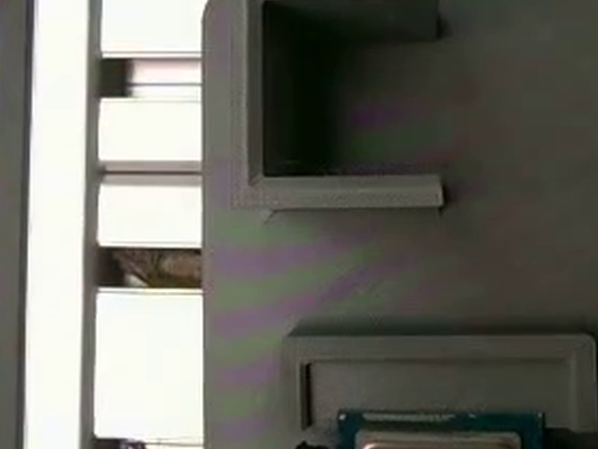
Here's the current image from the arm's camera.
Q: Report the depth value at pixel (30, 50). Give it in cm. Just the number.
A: 18.5
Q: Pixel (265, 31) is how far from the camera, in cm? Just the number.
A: 13.4
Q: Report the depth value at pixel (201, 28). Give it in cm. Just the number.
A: 17.9
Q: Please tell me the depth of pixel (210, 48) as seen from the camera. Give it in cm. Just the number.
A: 17.1
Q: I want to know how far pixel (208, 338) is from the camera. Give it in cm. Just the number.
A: 17.3
